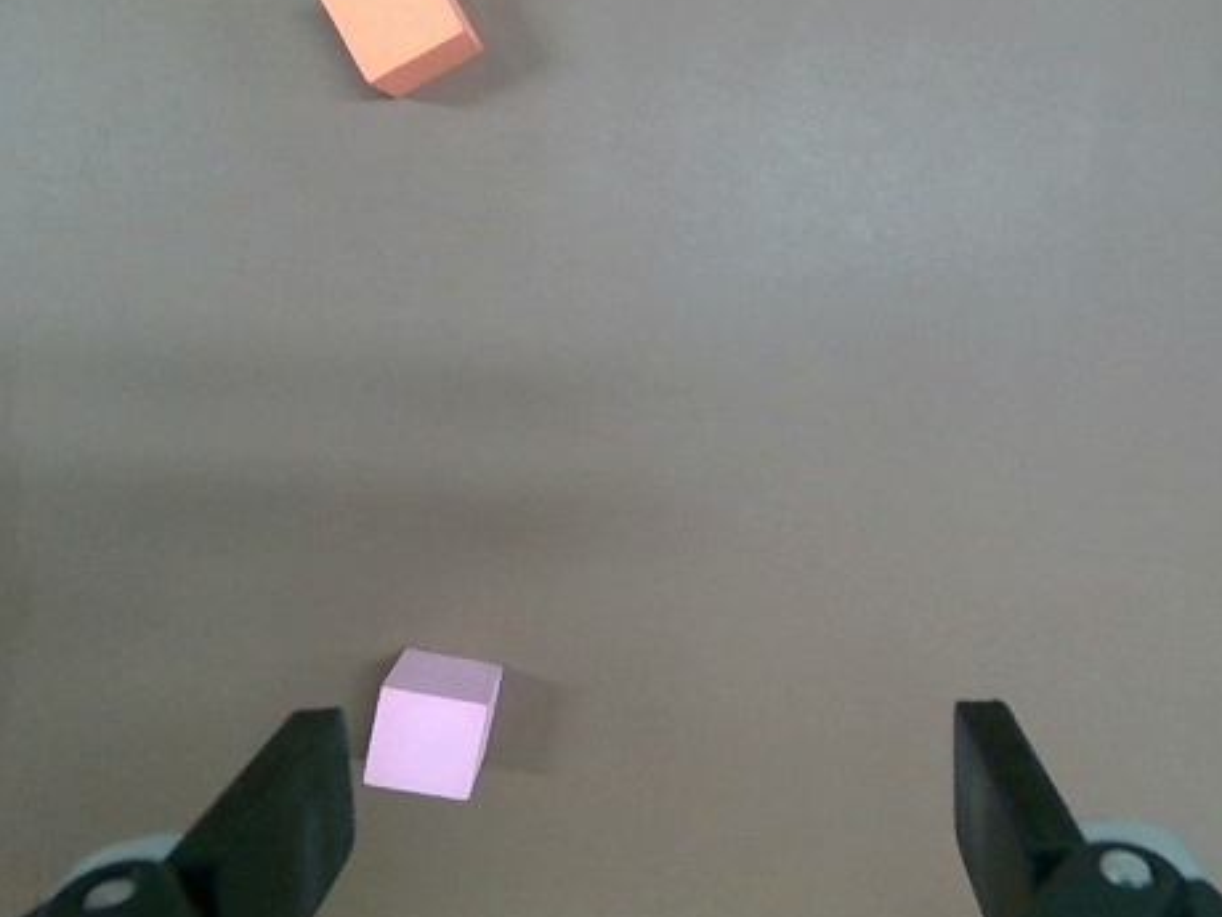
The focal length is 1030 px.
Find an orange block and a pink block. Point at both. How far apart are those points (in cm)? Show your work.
Orange block: pixel (389, 1), depth ≈ 55.1 cm
Pink block: pixel (436, 697), depth ≈ 59.8 cm
Offset across the image ≈ 39.1 cm
Depth offset = 59.8 - 55.1 = 4.7 cm
Distance = √(offset across the image² + depth offset²) = √(39.1² + 4.7²) = 39.4 cm
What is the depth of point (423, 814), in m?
0.662
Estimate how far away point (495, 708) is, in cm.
65.7
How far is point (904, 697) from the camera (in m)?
0.671
